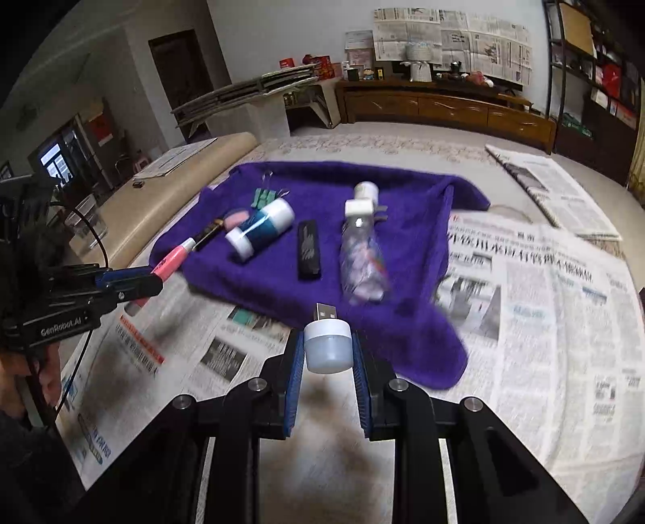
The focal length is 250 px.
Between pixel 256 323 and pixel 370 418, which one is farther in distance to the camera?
pixel 256 323

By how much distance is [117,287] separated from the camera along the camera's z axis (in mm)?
134

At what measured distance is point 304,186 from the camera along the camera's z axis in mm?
349

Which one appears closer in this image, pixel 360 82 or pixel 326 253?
pixel 326 253

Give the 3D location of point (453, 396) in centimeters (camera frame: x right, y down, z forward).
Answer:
(8.9, 8.6, 14.5)

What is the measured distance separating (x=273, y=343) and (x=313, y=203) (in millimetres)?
190

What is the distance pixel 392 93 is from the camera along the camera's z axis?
1507mm

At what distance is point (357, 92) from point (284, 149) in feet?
5.458

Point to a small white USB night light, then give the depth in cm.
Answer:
[327,347], 10.7 cm

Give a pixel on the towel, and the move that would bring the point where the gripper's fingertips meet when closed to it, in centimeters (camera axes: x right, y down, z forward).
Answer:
(403,331), offset (4.7, -0.1, 2.0)

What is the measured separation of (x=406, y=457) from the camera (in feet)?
0.158

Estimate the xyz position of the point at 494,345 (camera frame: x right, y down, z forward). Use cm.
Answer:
(13.3, 5.6, 15.9)

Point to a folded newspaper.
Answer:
(552, 190)

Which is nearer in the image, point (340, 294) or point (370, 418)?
point (370, 418)

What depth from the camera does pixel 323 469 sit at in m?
0.128

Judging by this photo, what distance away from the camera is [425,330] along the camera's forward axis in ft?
0.486

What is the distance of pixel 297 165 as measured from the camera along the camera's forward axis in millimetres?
343

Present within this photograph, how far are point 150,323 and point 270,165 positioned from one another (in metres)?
0.291

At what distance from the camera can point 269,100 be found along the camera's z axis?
3.995 feet

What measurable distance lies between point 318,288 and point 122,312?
0.285 meters
